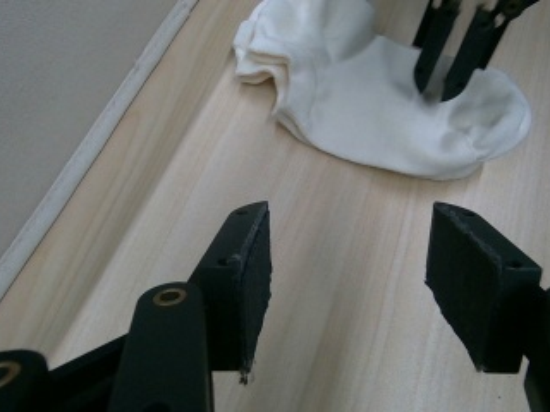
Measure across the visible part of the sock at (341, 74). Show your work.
Physical size ≈ 16.5 cm
Edges: (242, 21), (495, 157)
Size in pixels = √((495 − 242)² + (157 − 21)²) = 287 px
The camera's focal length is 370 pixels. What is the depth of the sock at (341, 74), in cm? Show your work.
Depth = focal length × physical size ÷ size in pixels = 370 × 16.5 ÷ 287 = 21.3 cm
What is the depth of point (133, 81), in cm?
20.0
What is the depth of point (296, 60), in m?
0.211
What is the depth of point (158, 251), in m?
0.175
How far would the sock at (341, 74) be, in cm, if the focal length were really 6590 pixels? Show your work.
Depth = focal length × physical size ÷ size in pixels = 6590 × 16.5 ÷ 287 = 378.9 cm
